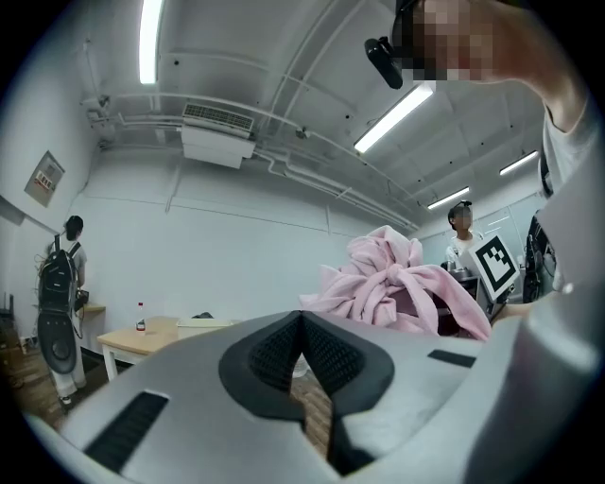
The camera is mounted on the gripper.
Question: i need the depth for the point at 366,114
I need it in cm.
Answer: 188.9 cm

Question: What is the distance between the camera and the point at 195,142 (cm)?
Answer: 142.4 cm

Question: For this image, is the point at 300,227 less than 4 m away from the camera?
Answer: yes

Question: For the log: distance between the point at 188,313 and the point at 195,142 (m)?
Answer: 2.194 m

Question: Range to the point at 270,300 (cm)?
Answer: 188.0 cm

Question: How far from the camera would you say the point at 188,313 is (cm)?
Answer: 132.8 cm

